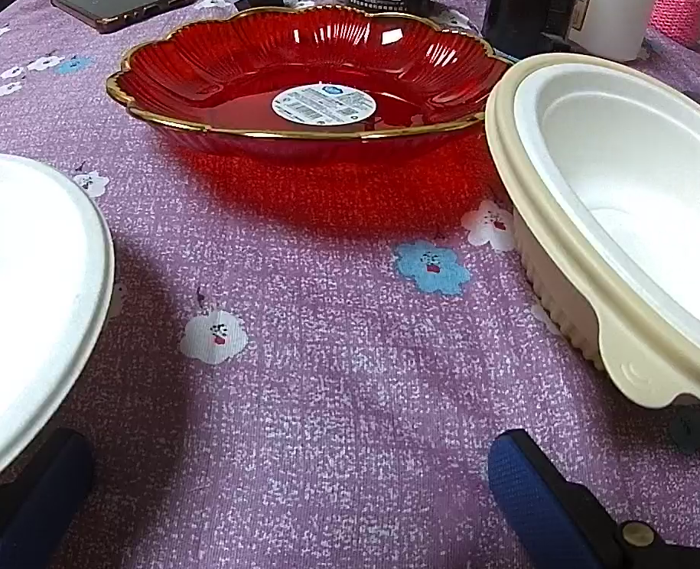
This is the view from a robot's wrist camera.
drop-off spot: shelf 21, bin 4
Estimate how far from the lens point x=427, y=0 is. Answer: 0.269 metres
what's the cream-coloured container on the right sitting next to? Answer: it's next to the red dish with the gold rim.
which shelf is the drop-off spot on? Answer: shelf 21
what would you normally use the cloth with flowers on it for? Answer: it's normally used to cover and protect a table.
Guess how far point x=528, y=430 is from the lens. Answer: 0.117 metres
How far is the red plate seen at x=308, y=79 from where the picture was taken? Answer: 0.211 metres
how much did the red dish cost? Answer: can't tell from the photo.
